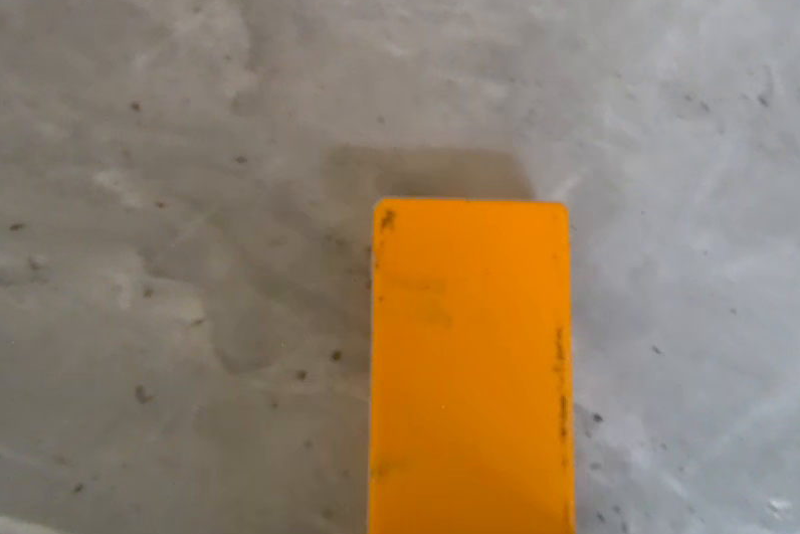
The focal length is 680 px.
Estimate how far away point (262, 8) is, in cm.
10.9
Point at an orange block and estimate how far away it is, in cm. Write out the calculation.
Location: (471, 447)
Edge pixels: (368, 518), (574, 518)
Size in pixels = 574 - 368 = 206 px
Actual size ~ 2.6 cm
Distance from the camera = focal length * actual size / size in pixels = 680 * 2.6 / 206 = 8.6 cm
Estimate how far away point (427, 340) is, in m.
0.089
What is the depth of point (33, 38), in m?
0.106
